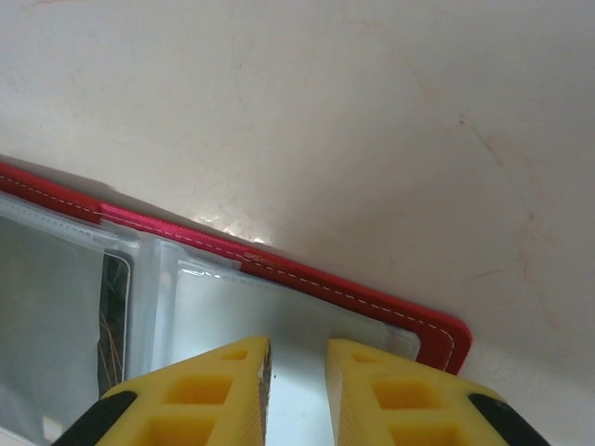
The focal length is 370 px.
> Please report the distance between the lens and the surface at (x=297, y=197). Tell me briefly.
8.9 centimeters.
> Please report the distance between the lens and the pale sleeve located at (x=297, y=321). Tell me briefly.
9.6 centimeters.
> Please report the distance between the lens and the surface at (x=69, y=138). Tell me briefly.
10.2 centimeters.
